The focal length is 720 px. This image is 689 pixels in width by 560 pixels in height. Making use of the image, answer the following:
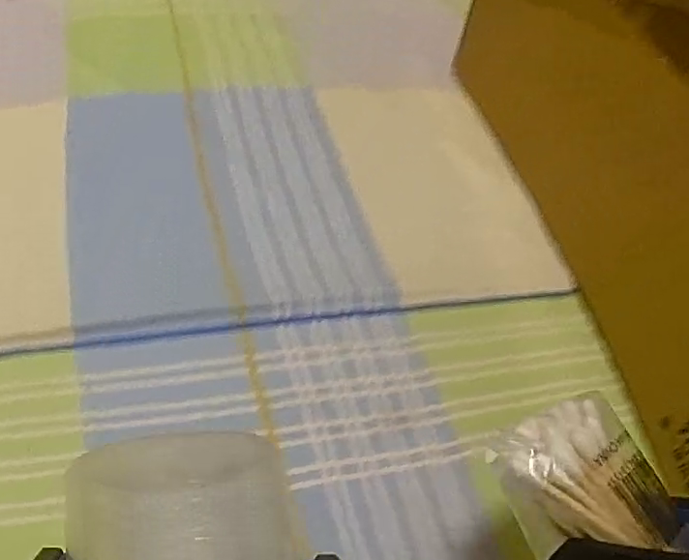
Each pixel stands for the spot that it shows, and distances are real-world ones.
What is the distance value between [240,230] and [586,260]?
17.4 centimetres

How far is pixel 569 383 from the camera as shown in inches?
12.78

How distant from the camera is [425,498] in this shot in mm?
266

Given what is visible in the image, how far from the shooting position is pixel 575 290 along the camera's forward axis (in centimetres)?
36.7

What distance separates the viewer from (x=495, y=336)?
0.332 m

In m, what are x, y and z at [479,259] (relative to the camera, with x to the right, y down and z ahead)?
(0.069, -0.011, 0.364)

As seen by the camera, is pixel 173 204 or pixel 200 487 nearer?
pixel 200 487

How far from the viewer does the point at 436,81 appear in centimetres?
47.3

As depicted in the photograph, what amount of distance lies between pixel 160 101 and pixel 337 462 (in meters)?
0.237

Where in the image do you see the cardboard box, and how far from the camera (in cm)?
(687, 184), 27.8 cm

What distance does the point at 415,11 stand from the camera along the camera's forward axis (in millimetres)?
542

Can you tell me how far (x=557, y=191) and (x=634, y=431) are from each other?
13.2 centimetres

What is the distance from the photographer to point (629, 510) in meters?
0.171

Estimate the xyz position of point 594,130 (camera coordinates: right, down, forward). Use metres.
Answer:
(0.126, -0.076, 0.340)

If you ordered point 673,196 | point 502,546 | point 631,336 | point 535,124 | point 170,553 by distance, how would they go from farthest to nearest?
point 535,124 > point 631,336 > point 673,196 > point 502,546 > point 170,553

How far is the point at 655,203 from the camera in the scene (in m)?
0.301

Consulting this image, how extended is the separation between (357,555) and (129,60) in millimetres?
322

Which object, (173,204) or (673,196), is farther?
(173,204)
